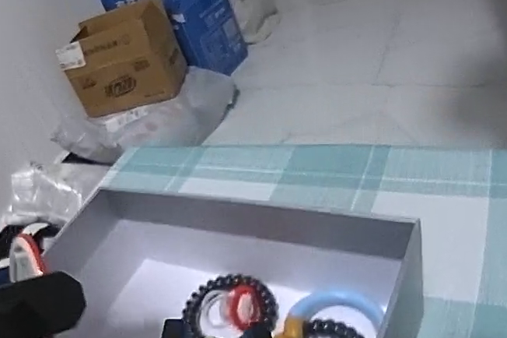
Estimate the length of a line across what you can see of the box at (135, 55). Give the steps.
Actual size ≈ 29.1 cm
Edges: (69, 80), (177, 40)
Size in pixels = √((177 - 69)² + (80 - 40)²) = 115 px
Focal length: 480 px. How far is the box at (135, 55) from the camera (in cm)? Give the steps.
Distance = focal length × actual size / size in pixels = 480 × 29.1 / 115 = 121.5 cm
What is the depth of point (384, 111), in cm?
105.5
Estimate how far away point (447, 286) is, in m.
0.217
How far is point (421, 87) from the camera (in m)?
1.073
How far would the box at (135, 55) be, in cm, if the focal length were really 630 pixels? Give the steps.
Distance = focal length × actual size / size in pixels = 630 × 29.1 / 115 = 159.4 cm
